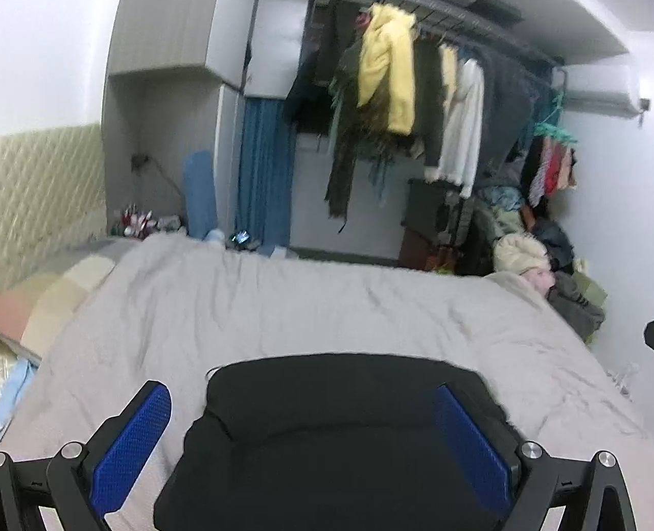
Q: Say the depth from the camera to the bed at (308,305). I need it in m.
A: ~0.879 m
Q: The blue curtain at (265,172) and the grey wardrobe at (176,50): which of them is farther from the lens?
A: the blue curtain
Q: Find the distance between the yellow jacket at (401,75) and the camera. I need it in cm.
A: ~125.5 cm
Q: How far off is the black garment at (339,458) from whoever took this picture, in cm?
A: ~27.6 cm
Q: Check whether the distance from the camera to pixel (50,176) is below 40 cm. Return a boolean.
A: false
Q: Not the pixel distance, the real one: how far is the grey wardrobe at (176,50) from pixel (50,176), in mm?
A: ~695 mm
